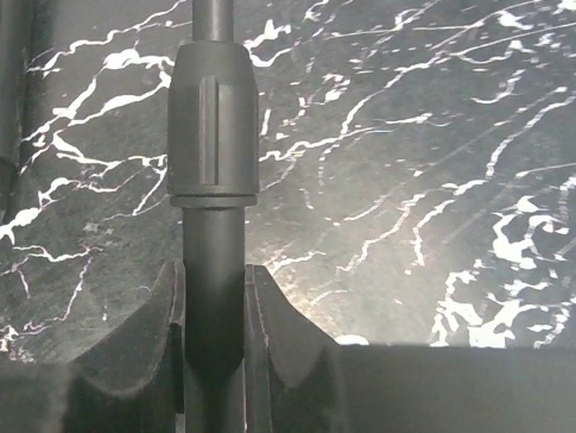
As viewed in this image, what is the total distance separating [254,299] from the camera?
11.0 cm

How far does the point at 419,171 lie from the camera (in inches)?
12.40

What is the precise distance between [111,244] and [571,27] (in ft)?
1.061

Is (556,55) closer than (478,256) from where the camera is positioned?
No

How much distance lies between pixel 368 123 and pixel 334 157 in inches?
1.24

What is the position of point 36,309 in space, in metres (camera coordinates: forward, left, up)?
(0.265, 0.136, -0.051)

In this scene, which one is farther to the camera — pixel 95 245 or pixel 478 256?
pixel 478 256

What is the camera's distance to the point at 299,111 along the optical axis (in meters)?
0.313

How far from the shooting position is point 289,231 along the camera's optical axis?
295 millimetres

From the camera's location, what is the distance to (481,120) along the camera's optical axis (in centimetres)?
32.9

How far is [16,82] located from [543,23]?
1.092 feet

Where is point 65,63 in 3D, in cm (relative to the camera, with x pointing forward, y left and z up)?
(30.0, 13.6, 9.4)

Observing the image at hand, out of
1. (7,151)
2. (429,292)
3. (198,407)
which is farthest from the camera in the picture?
(429,292)

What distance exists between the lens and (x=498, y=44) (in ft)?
1.128

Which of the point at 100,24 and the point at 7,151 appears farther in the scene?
the point at 100,24

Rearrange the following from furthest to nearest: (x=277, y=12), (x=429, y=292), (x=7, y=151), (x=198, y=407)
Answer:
1. (x=277, y=12)
2. (x=429, y=292)
3. (x=7, y=151)
4. (x=198, y=407)

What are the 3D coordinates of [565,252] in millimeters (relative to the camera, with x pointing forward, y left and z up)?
(316, -159, -21)

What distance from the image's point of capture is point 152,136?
297 mm

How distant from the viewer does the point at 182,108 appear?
0.127 m

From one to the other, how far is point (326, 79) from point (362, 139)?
0.045 meters

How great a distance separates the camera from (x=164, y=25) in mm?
315

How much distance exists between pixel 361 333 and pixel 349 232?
0.184 feet

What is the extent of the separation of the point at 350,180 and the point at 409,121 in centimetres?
5.3
